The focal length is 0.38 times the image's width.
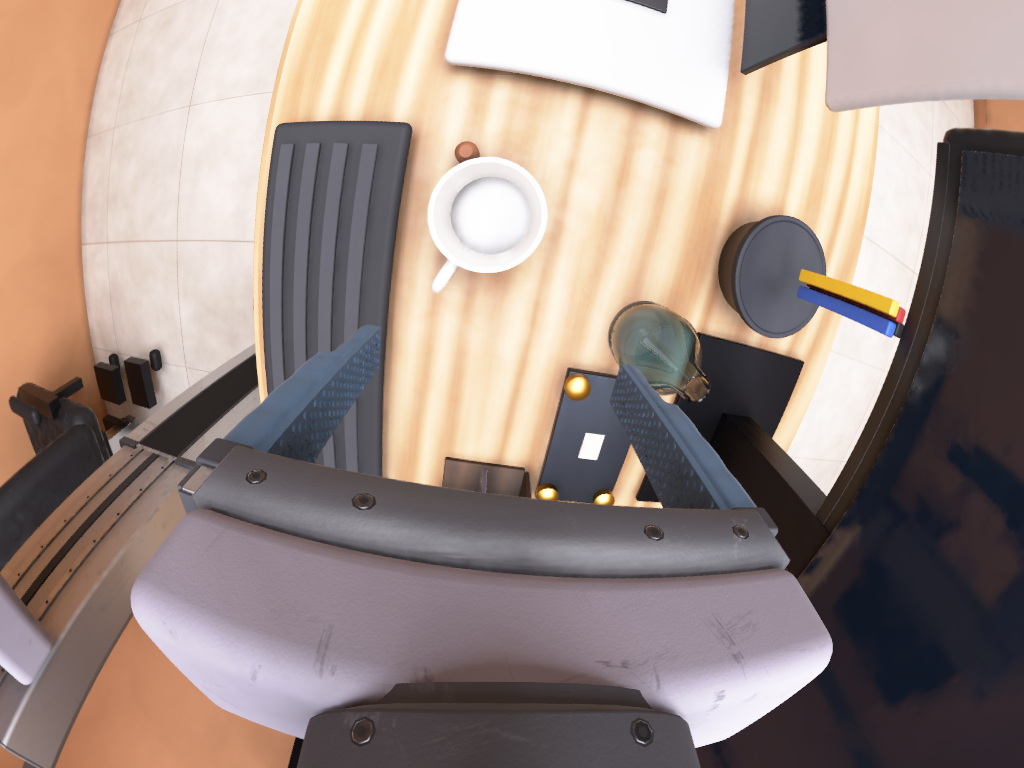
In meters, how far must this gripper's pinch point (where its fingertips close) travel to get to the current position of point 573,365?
0.23

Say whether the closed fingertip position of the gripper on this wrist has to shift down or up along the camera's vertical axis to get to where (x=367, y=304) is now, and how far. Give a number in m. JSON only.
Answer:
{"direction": "up", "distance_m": 0.068}

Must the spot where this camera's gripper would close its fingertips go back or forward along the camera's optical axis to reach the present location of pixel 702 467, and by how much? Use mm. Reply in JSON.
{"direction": "back", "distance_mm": 86}

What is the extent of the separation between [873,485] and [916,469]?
42mm

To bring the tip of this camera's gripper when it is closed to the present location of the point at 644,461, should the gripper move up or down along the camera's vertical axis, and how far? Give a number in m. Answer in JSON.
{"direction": "down", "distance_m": 0.043}

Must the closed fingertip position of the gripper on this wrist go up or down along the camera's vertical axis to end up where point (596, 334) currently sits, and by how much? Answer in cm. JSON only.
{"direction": "up", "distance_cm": 4.3}

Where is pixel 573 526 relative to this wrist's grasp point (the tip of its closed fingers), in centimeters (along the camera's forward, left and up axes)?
(-13.5, -1.9, -3.8)

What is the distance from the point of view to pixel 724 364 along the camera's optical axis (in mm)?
420

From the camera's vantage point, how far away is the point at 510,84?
1.004 feet

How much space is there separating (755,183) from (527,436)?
0.40 meters

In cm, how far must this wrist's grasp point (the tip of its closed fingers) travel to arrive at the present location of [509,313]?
20.6

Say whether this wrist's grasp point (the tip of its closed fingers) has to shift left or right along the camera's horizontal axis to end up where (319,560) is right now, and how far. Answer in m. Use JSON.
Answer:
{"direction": "left", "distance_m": 0.024}

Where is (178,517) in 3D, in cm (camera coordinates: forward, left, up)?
(42.2, 50.7, -20.3)

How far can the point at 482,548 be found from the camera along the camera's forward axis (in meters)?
0.06

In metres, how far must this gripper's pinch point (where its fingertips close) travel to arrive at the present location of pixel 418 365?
0.24

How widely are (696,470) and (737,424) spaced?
1.199ft

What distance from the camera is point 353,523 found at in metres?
0.06

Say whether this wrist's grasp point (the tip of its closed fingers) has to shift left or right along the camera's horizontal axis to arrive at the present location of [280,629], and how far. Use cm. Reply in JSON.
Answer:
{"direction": "left", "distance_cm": 2.5}

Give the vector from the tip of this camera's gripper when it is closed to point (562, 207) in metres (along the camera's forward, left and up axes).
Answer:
(0.152, -0.056, 0.164)

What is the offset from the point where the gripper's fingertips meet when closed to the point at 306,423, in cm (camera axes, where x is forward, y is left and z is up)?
(-9.2, 6.0, -2.3)
